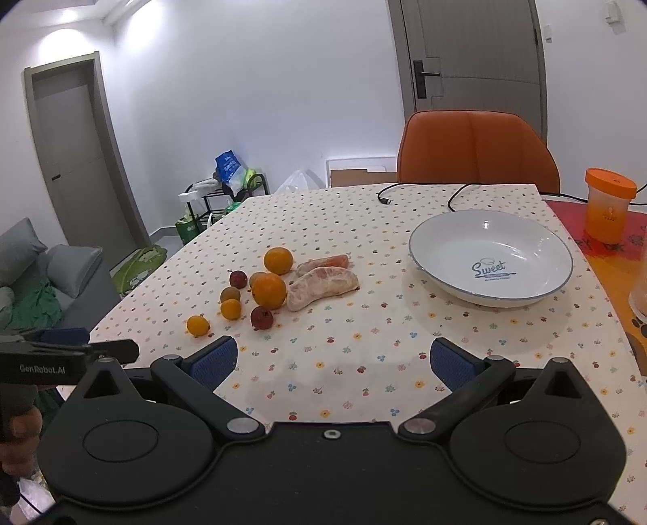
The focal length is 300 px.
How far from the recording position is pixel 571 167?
3.650 feet

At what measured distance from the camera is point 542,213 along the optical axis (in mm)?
452

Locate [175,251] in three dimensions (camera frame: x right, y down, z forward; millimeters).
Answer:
(-1365, -146, 2366)

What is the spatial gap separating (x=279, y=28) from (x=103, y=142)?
6.080ft

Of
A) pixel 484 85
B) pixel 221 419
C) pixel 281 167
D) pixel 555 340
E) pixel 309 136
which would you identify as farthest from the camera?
pixel 281 167

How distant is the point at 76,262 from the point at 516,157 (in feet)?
6.566

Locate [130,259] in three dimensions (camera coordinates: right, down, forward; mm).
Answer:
(-1906, -83, 2388)

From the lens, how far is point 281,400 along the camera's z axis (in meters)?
0.238

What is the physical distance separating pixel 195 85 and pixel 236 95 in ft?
1.300

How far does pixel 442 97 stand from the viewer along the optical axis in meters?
1.447

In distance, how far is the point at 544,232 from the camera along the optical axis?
0.333m

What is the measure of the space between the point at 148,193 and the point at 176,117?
885mm

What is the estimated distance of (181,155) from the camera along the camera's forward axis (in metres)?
2.147

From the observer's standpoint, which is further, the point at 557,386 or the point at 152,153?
the point at 152,153

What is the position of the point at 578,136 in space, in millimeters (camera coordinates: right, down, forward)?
(1154, -622, 970)

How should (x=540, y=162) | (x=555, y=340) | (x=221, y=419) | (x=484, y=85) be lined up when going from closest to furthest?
(x=221, y=419) < (x=555, y=340) < (x=540, y=162) < (x=484, y=85)

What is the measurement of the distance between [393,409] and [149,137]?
111.30 inches

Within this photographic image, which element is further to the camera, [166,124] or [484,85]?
[166,124]

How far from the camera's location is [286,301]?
1.169 feet

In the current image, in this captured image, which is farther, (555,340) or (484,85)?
(484,85)

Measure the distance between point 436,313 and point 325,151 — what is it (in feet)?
5.745

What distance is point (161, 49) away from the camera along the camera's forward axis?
1643 mm

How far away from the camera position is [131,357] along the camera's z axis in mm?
200
